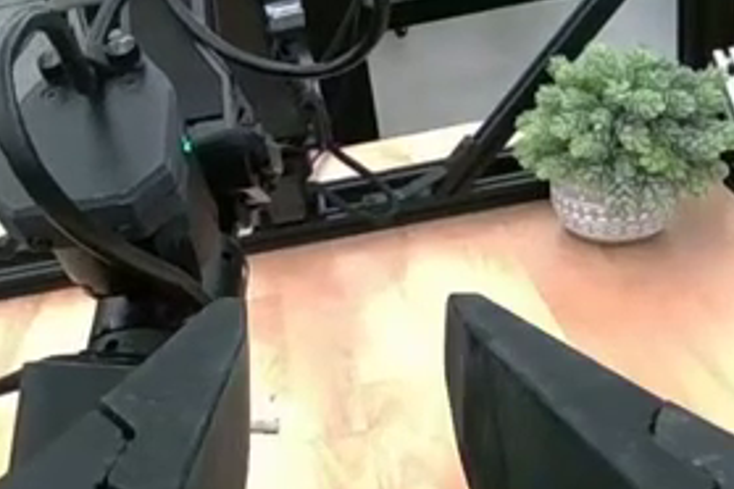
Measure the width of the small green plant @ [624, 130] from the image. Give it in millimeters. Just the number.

130

